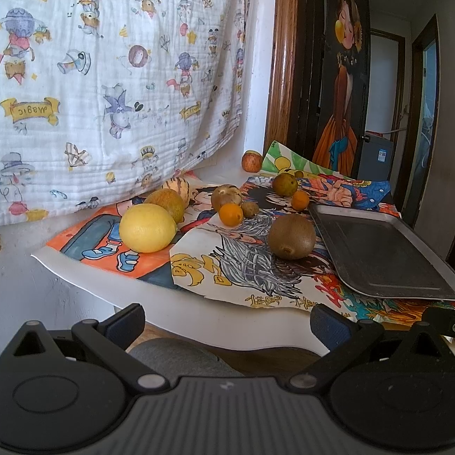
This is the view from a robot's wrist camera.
After turning the image a quarter turn clockwise, would the small orange seen at <230, 212> sit above or below the yellow fruit seen at <146, 229>?
below
Suppose a light puff of air blows the yellow fruit seen at <146, 229> slightly toward the camera's right. Do the yellow fruit seen at <146, 229> and the small orange seen at <230, 212> end up closer together or further apart?
closer together
